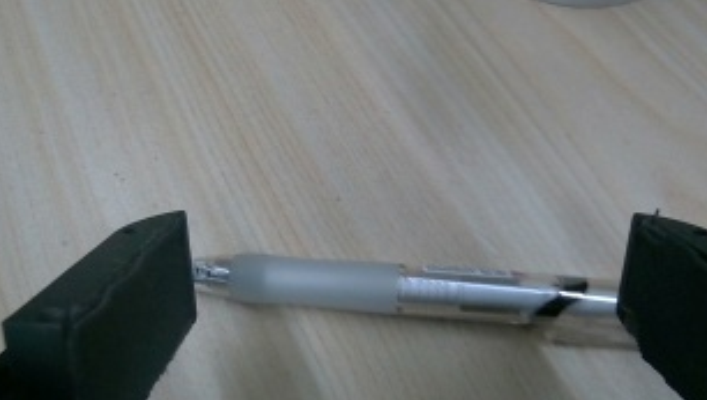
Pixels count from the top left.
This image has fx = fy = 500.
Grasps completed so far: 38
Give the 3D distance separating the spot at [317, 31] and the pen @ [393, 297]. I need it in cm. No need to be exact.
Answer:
9
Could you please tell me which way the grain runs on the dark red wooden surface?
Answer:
The surface is actually a light, pale wood colour rather than dark red, and its grain runs diagonally from upper left to lower right.
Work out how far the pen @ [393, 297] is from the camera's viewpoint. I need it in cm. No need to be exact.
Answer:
12
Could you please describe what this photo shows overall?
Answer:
A clear pen with a pale grey grip lies on a light wood-grain surface, between the two dark jaws of a gripper. At the top right, the edge of another greyish object is just visible.
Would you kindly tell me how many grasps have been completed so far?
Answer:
38 grasps
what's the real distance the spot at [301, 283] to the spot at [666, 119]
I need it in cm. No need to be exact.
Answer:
11
